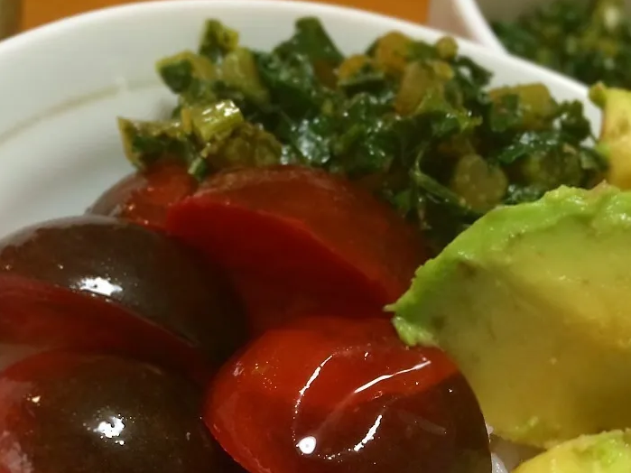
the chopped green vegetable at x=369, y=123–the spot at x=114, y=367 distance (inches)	2
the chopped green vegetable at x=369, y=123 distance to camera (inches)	7
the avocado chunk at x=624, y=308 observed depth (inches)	6
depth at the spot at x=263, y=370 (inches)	6
